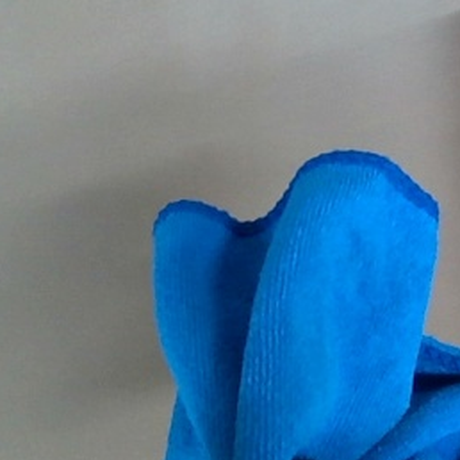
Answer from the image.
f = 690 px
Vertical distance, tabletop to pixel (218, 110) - 0.0 centimetres
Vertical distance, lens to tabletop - 41.0 centimetres
